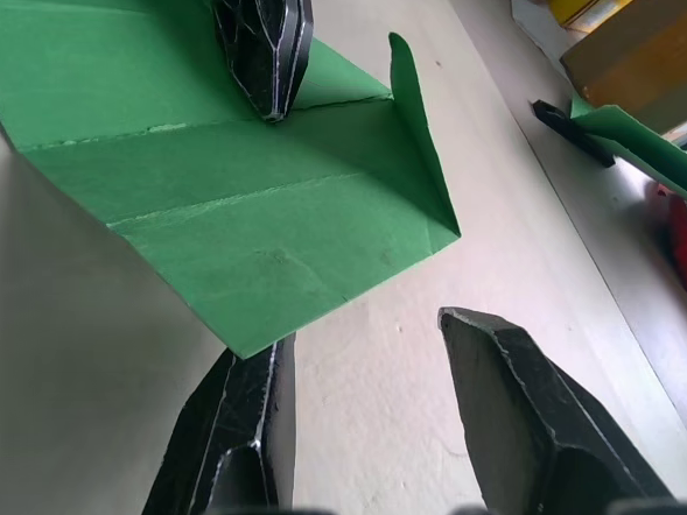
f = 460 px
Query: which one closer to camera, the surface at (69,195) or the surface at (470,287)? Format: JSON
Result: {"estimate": "surface at (69,195)"}
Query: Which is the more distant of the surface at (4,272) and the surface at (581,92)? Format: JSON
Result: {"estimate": "surface at (581,92)"}
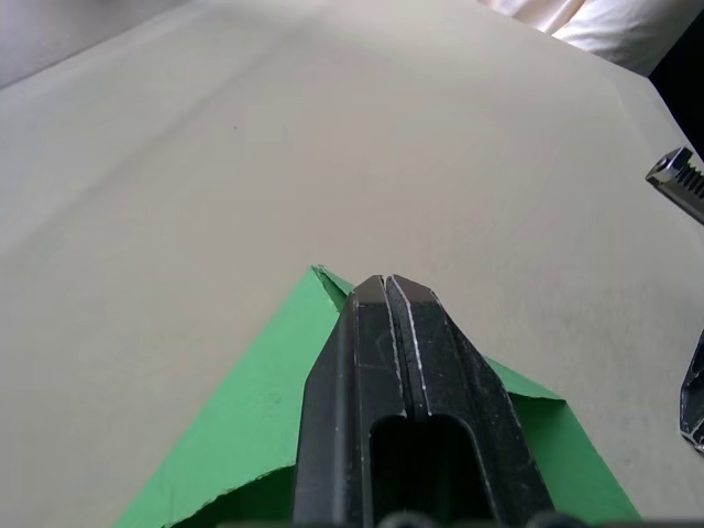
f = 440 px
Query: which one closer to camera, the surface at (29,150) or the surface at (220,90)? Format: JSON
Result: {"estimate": "surface at (29,150)"}
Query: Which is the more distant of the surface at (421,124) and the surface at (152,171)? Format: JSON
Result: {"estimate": "surface at (421,124)"}
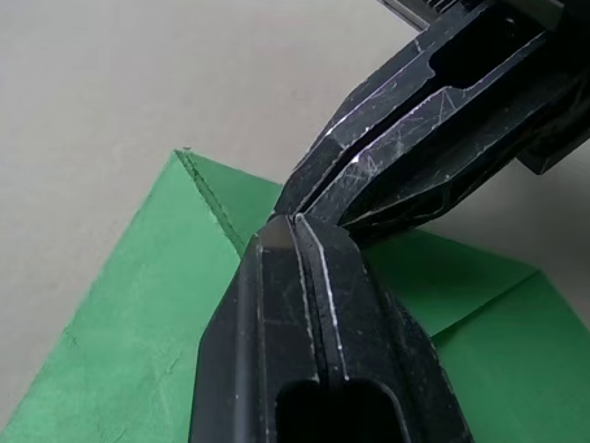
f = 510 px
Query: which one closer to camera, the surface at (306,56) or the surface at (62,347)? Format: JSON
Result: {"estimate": "surface at (62,347)"}
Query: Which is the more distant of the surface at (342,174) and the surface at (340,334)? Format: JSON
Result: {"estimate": "surface at (342,174)"}
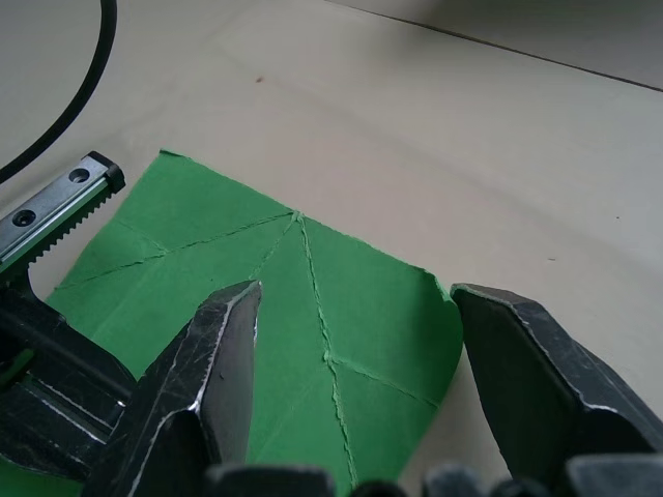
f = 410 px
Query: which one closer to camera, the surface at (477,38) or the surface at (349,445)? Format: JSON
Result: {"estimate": "surface at (349,445)"}
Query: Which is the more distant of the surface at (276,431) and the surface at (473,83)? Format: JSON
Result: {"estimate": "surface at (473,83)"}
